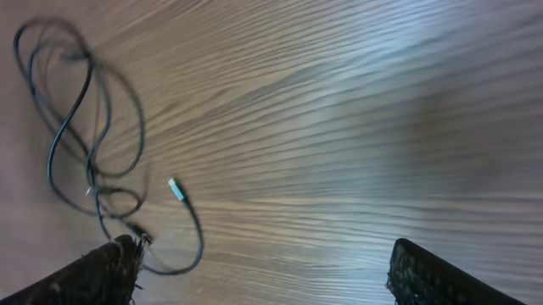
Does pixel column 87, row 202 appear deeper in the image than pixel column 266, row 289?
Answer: Yes.
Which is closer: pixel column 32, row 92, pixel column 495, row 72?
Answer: Pixel column 495, row 72.
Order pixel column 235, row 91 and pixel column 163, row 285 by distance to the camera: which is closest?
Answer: Pixel column 235, row 91.
